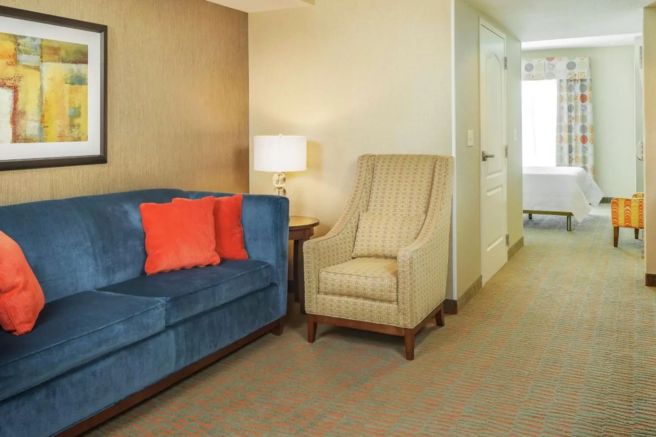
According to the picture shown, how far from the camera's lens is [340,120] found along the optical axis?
4.38m

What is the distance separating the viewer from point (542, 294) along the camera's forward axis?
4468 millimetres

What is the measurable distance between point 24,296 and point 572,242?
18.5 ft

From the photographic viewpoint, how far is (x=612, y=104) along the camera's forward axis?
929 centimetres

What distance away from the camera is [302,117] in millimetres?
4534

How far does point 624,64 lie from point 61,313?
9.13 m

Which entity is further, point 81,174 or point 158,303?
point 81,174

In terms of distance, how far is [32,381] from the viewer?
7.04 feet

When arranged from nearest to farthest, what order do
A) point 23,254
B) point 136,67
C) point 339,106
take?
1. point 23,254
2. point 136,67
3. point 339,106

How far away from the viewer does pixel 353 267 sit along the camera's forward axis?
3.51 m

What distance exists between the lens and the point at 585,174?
7731 mm

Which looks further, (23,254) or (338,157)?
(338,157)

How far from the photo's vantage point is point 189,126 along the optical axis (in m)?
4.15

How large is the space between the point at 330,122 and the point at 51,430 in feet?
9.28

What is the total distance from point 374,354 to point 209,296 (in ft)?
3.26

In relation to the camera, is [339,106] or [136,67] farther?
[339,106]

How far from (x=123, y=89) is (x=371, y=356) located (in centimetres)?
216

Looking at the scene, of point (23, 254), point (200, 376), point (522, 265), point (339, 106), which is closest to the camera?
point (23, 254)

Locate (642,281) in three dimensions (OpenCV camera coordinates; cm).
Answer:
(251, 50, 472)

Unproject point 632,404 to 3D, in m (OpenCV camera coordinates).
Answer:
(1.36, 0.83, 2.66)

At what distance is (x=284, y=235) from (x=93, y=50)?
1.51 m

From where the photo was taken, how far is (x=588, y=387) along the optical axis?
9.36 ft

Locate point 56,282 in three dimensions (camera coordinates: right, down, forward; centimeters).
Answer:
(-125, 29, 281)
